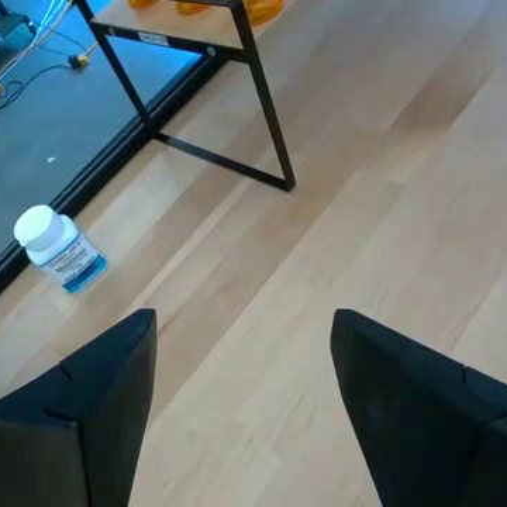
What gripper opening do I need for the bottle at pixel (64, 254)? 0.048 metres
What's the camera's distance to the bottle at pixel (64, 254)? 0.408 metres
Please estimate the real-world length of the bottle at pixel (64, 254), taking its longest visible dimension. 0.089 metres
